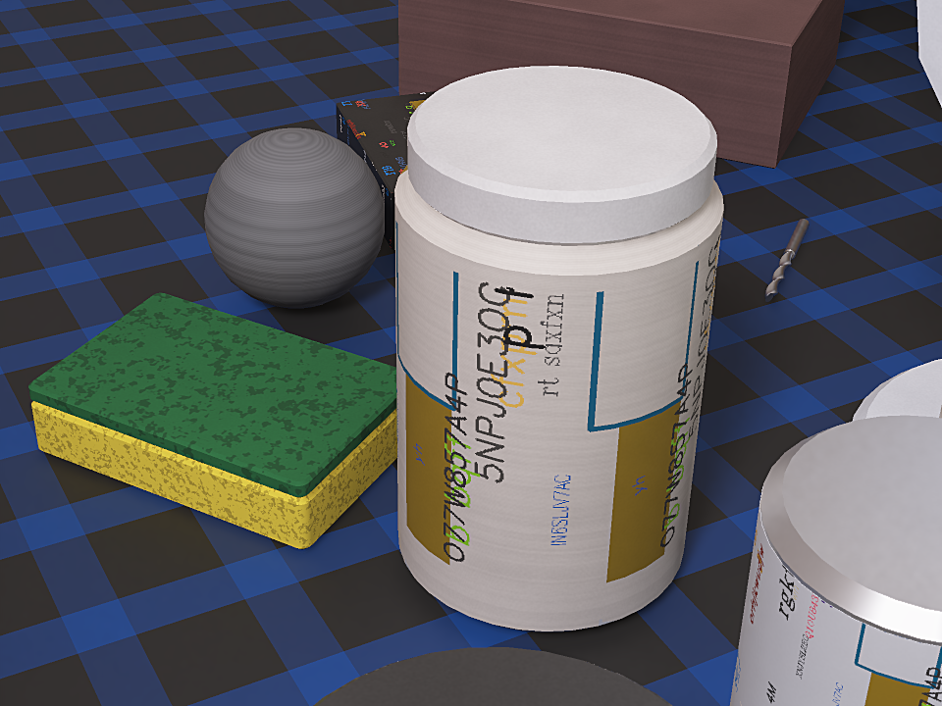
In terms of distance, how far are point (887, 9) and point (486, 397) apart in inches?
21.95

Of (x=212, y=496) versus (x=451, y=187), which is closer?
(x=451, y=187)

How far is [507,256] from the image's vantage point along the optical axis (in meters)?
0.384

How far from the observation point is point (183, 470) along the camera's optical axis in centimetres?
48.7

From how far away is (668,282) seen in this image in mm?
393

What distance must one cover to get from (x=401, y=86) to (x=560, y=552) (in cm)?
38.1

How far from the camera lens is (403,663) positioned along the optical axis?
0.875ft

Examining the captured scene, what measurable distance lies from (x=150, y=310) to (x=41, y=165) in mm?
184

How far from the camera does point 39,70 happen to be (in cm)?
78.4

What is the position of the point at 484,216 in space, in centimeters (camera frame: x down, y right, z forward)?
(-3.3, 0.3, 38.2)

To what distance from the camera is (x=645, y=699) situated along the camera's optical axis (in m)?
0.260

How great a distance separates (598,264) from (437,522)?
0.098 meters

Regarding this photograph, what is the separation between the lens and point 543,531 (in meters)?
0.425

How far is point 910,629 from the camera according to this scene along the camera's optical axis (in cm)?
30.1

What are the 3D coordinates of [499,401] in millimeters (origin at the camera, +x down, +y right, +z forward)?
(12, 7, 405)

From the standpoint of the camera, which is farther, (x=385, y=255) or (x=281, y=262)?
(x=385, y=255)

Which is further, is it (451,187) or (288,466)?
(288,466)

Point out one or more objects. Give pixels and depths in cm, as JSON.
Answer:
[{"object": "sponge", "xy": [223, 417], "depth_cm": 49.2}, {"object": "ball", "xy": [294, 218], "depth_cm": 55.5}]
